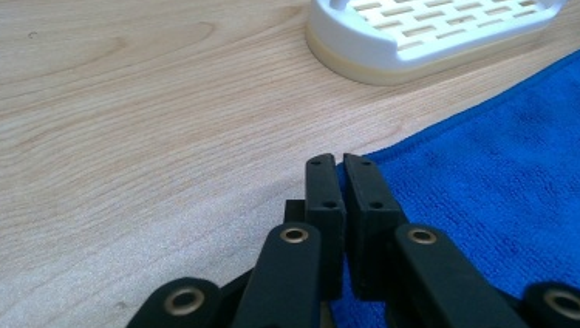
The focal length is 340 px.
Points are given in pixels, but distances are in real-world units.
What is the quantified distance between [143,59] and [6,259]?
0.092 m

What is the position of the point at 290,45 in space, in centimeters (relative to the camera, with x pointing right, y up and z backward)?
(0.0, 6.0, -17.0)

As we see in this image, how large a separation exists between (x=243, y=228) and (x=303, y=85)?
0.243 feet

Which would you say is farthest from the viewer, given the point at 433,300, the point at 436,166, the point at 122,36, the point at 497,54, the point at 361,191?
the point at 497,54

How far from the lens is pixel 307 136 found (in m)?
0.138

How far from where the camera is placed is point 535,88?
171 mm

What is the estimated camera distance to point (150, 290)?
99mm

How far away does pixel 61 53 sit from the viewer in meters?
0.148

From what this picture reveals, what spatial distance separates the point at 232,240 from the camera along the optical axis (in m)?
0.110

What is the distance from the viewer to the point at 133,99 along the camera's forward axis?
13.8 cm

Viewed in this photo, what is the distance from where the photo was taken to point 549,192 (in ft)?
0.436

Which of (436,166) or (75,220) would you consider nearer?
(75,220)

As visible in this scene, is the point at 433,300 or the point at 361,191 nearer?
the point at 433,300

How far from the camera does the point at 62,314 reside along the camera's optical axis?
0.094 metres

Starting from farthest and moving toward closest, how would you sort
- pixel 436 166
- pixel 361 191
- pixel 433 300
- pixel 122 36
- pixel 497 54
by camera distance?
pixel 497 54 > pixel 122 36 > pixel 436 166 > pixel 361 191 > pixel 433 300

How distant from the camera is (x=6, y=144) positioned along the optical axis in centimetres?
12.0

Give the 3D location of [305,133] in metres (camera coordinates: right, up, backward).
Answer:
(0.007, 0.012, -0.138)

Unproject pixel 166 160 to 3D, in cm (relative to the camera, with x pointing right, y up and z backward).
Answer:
(-4.5, 0.1, -12.4)

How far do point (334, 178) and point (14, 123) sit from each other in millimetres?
119

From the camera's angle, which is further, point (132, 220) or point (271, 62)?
point (271, 62)

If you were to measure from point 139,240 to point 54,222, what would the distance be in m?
0.027

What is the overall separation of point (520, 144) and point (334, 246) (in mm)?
119

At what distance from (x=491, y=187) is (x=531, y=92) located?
76 mm
